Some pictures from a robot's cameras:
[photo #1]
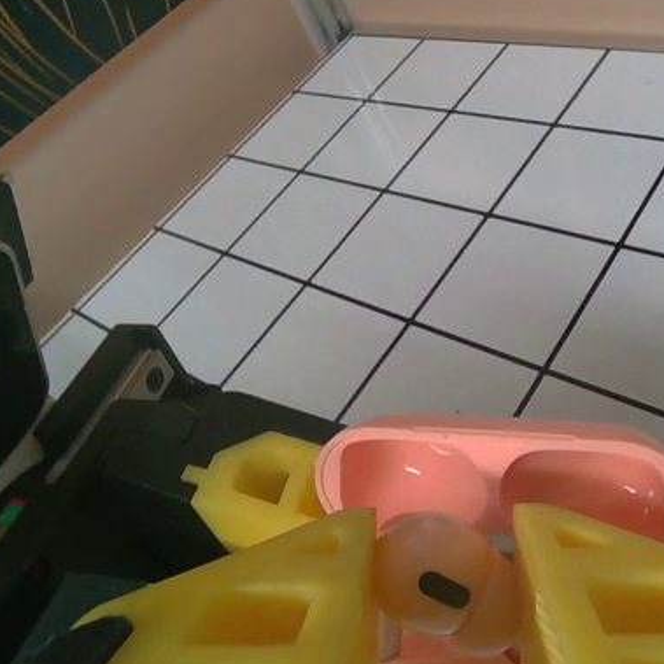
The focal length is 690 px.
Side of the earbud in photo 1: right.
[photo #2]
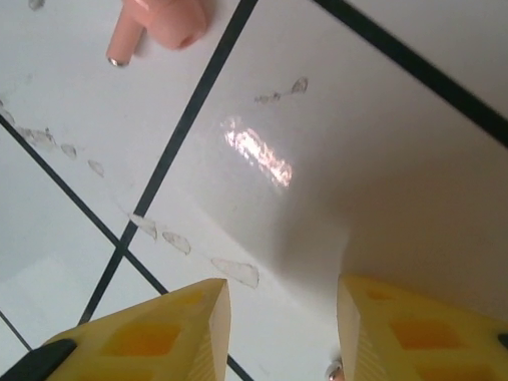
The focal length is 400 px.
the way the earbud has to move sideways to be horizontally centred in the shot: right.
